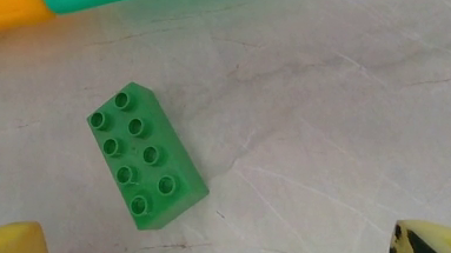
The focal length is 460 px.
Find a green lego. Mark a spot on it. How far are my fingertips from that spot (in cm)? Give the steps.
Where the fingertips would meet: pixel (217, 245), depth ≈ 9.3 cm
Green lego: pixel (157, 175), depth ≈ 20.8 cm
Ahead = object depth − fingertip depth = 20.8 − 9.3 = 11.5 cm
Right of the fingertips ≈ -2.5 cm
Down from the fingertips ≈ 1.2 cm
Distance = √(ahead² + right² + down²) = √(11.5² + (-2.5)² + 1.2²) = 11.8 cm
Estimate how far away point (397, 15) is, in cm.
20.4
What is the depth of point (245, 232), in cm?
20.5
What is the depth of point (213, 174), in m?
0.22
